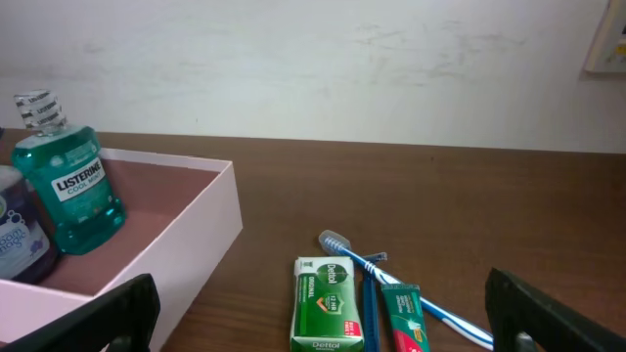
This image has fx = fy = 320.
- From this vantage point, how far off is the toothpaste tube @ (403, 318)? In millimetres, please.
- 256 millimetres
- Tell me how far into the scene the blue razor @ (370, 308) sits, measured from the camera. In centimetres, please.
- 26.9 centimetres
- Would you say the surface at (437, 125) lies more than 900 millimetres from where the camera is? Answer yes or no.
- no
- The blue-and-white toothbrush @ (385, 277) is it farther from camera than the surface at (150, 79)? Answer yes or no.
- no
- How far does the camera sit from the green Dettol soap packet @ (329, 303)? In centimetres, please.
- 25.6 centimetres
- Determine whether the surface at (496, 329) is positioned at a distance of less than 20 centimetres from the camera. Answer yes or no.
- yes
